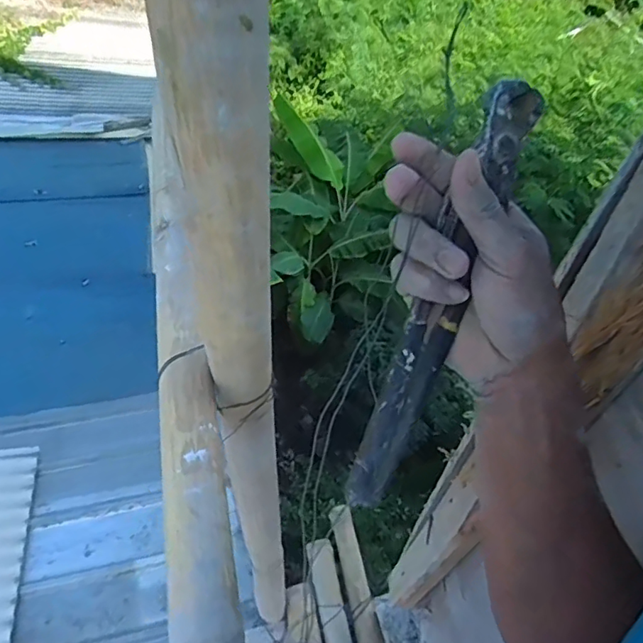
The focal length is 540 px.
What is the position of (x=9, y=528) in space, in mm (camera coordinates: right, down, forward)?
(-1273, 844, 2189)

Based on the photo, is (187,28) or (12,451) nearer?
(187,28)

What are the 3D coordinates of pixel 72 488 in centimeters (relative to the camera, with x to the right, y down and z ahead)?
(-107.5, 72.3, 231.9)

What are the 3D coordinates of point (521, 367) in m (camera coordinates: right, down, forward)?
(0.101, 0.023, 0.271)

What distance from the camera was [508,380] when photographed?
0.912ft

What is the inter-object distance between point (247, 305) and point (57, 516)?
227.8 cm

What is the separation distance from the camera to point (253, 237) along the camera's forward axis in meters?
0.35

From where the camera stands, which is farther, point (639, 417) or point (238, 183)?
point (639, 417)

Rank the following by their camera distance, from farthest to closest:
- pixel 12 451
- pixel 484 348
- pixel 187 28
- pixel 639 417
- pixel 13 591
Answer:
pixel 12 451, pixel 13 591, pixel 639 417, pixel 484 348, pixel 187 28

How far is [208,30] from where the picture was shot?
246mm

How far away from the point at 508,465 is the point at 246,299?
21.1cm

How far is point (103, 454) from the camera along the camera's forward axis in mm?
2401

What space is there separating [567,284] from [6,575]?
2413mm

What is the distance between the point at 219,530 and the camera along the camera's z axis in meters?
0.41

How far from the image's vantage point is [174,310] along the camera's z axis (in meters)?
0.54

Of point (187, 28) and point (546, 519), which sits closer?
point (187, 28)

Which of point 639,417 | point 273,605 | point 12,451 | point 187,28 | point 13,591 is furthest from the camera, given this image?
point 12,451

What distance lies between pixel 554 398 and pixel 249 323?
8.96 inches

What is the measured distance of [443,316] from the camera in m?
0.28

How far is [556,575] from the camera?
0.30 metres

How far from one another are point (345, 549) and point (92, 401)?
169.4 cm

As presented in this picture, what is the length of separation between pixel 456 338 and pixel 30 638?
92.77 inches

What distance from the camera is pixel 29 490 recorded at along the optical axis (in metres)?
2.28
